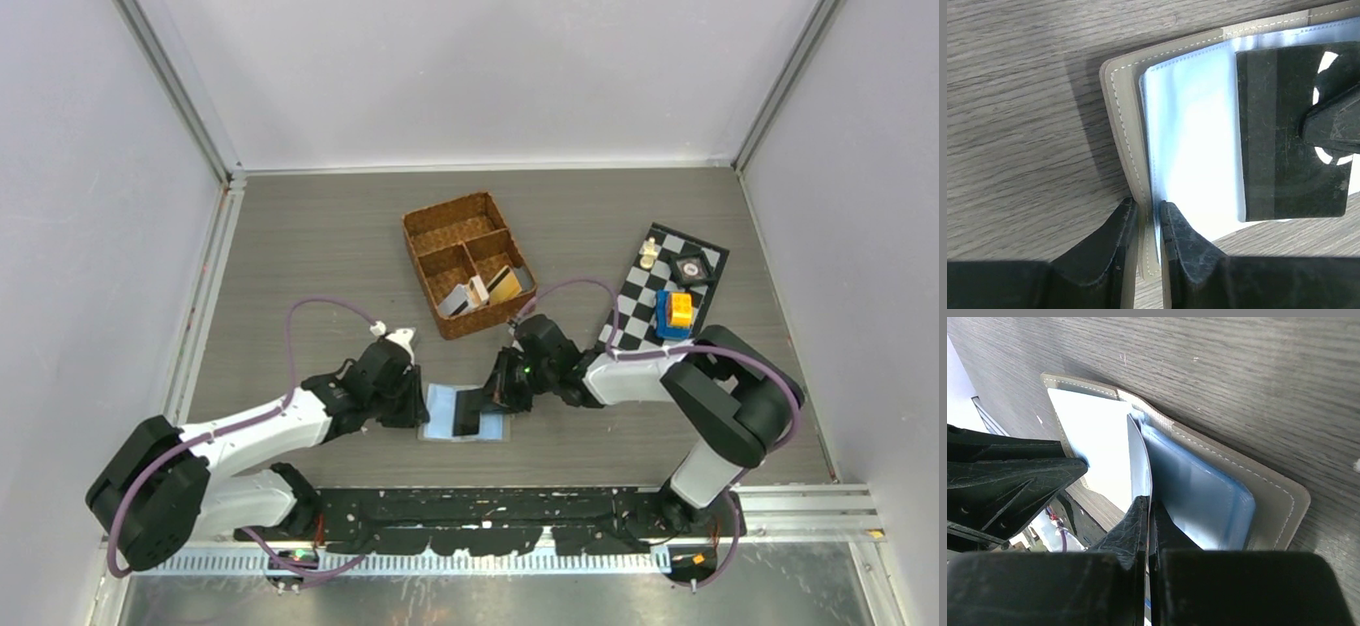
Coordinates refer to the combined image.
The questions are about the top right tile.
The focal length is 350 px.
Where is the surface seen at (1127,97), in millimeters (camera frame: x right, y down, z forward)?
(-10, -22, 136)

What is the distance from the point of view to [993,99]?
12.3 centimetres

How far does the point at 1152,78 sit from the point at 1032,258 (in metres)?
0.092

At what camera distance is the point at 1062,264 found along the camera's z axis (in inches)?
3.12

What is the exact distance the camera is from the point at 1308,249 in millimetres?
218

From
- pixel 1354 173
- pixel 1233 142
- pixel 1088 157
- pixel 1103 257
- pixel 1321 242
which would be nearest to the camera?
pixel 1103 257

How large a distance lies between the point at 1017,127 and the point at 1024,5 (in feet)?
0.139

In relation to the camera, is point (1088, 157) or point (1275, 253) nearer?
point (1088, 157)

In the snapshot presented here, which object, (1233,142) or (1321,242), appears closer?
(1233,142)

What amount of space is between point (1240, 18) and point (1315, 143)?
67 mm

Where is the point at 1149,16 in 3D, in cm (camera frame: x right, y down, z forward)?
(-0.1, -5.3, 13.4)

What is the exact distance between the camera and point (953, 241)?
0.436 feet

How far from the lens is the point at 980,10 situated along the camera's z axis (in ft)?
0.371

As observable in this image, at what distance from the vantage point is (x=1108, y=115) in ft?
0.453

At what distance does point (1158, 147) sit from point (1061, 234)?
57mm

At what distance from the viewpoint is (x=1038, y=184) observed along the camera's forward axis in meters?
0.139

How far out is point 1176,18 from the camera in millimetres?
138
